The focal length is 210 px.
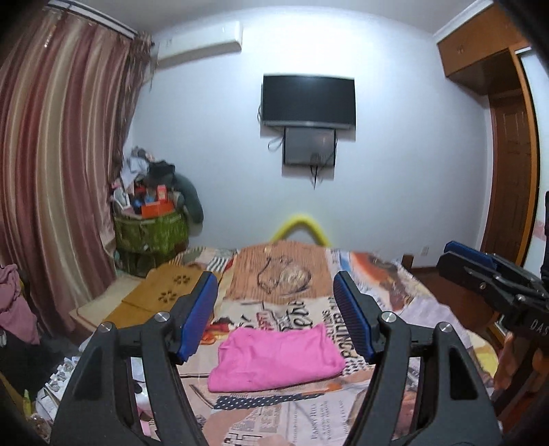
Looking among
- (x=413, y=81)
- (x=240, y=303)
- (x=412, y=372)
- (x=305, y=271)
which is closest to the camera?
(x=412, y=372)

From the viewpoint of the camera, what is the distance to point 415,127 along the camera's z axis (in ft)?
4.55

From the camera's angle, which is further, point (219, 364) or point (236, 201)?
point (236, 201)

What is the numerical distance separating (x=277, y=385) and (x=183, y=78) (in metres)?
2.18

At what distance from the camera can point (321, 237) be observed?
1721 millimetres

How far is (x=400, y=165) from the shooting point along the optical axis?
1490mm

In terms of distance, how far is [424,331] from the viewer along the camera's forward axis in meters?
0.07

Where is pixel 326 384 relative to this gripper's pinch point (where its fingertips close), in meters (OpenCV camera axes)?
(0.101, 0.283, 0.186)

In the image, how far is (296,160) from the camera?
152.4cm

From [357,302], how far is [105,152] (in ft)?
6.61

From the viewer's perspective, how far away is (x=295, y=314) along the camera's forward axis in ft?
1.98

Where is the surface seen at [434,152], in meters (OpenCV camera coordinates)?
(1.413, -0.620, 1.412)

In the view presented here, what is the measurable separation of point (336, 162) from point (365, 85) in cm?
73.3

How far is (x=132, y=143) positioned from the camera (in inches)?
65.90

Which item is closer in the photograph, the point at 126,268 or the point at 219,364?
the point at 219,364

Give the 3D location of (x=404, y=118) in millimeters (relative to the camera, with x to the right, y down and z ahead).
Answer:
(1082, -871, 1379)

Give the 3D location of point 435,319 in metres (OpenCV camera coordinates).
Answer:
(0.475, 0.288, 0.440)

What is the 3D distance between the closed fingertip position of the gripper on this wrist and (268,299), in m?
0.66

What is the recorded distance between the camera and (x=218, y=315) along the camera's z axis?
2.017ft

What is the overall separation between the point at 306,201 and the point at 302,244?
0.67 meters

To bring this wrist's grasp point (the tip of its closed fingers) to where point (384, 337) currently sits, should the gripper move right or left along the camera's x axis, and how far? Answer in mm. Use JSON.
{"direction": "right", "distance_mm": 47}

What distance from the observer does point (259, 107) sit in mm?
1506

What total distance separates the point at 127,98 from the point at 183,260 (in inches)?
64.33

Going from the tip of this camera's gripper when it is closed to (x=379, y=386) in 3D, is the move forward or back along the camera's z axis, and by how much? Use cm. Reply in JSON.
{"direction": "back", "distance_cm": 8.5}

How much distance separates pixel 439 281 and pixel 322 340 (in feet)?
6.21

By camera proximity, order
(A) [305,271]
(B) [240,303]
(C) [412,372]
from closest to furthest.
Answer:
(C) [412,372]
(B) [240,303]
(A) [305,271]

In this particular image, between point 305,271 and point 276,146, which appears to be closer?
point 305,271
